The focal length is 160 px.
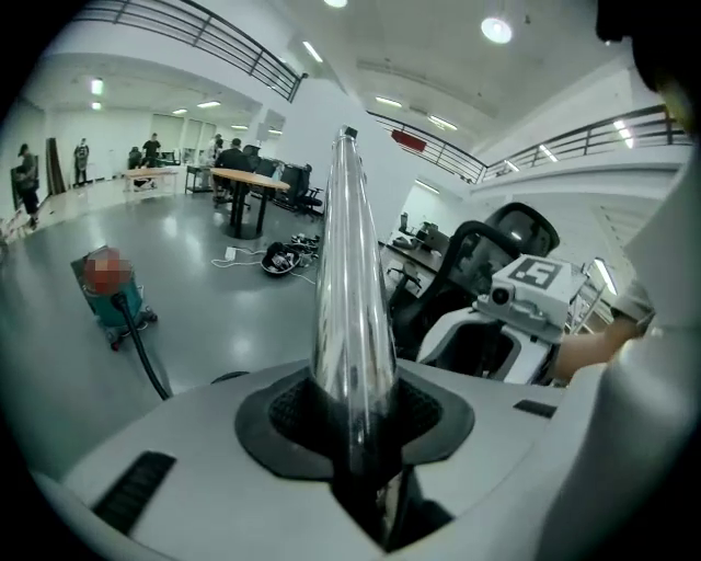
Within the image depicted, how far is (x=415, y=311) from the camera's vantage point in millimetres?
763

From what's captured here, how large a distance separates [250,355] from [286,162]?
4.929 m

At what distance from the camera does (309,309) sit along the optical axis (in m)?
1.406

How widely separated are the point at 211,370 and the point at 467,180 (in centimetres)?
717.5

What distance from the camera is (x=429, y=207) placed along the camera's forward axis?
585.5cm

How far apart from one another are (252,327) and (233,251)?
1059 mm

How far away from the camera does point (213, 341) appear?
80.9 cm

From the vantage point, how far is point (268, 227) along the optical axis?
2.547 metres

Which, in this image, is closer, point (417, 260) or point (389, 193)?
point (417, 260)

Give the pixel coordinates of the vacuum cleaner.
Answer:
(111, 290)

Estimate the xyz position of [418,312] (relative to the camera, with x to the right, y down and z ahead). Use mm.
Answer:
(331, 170, 756)

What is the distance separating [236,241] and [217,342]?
4.750 feet

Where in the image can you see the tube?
(351, 286)

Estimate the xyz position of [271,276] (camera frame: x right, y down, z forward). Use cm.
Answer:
(-78.9, -0.9, 155.7)

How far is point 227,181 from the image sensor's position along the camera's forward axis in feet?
7.794

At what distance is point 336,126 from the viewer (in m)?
3.340

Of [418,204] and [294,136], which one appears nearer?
[294,136]

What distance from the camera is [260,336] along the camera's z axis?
99.1 centimetres
